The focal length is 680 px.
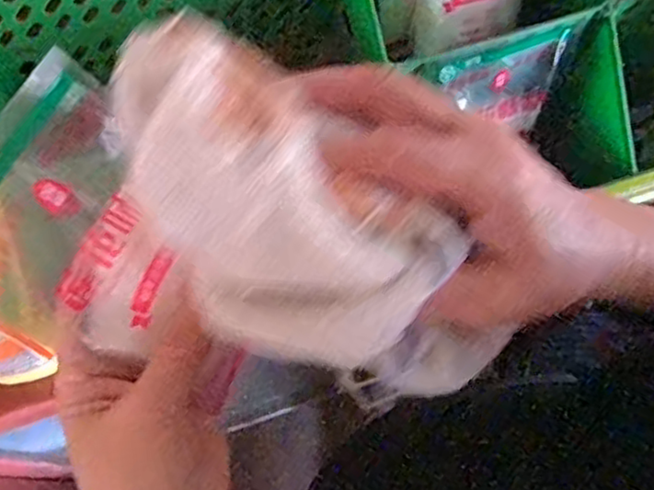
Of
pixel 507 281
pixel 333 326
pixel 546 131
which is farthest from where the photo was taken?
pixel 546 131

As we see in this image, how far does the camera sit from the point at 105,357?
0.296 meters

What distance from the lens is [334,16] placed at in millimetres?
490

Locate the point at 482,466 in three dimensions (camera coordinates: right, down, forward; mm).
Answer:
(91, 129, 403)

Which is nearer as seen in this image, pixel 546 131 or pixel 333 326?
pixel 333 326

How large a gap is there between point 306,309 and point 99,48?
0.335m

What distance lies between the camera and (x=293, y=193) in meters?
0.196

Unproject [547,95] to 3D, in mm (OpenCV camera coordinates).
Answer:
(160, -109, 492)

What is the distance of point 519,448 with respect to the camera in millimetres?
402

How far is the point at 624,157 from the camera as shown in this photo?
1.603 feet

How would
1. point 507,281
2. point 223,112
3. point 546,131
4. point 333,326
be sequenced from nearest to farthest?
point 223,112 < point 333,326 < point 507,281 < point 546,131

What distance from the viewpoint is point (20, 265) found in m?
0.279

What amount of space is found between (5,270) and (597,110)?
0.402 meters

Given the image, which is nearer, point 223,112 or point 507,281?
point 223,112

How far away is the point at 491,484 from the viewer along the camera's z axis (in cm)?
40.1

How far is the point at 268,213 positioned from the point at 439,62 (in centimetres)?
28.6

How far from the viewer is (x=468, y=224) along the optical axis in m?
0.246

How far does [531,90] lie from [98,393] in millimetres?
365

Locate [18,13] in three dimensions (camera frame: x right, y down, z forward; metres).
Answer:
(-0.193, -0.145, 0.413)

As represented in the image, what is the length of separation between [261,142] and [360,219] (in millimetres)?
47

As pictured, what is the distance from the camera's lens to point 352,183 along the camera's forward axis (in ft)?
0.730

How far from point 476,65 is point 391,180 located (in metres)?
0.250
